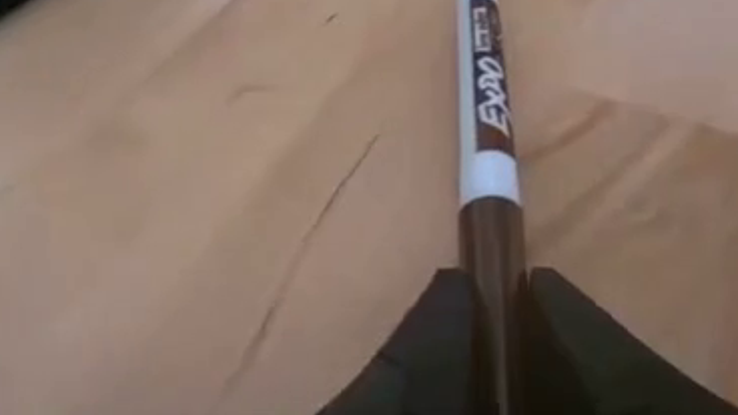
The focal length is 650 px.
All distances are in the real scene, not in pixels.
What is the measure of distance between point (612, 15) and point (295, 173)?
64 millimetres

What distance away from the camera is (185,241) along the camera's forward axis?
9.9 cm

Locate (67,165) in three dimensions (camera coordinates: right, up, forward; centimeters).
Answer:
(-4.9, 0.7, 11.0)

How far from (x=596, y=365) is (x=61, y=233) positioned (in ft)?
0.26

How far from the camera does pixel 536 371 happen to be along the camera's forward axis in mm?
79

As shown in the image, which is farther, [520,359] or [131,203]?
[131,203]

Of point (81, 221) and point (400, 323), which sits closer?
point (400, 323)

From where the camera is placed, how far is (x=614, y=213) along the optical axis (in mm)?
92

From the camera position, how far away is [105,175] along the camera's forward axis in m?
0.11

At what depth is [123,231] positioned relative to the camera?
10.2 centimetres

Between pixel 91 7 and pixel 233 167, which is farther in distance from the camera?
pixel 91 7

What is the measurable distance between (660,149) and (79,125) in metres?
0.10

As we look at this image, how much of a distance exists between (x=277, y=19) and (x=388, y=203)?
0.05 m

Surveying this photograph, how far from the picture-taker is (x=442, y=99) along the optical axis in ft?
0.35

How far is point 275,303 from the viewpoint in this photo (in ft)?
0.30

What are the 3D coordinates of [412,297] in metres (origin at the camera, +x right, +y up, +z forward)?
(0.006, -0.012, 0.089)

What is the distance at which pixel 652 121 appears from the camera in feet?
0.33
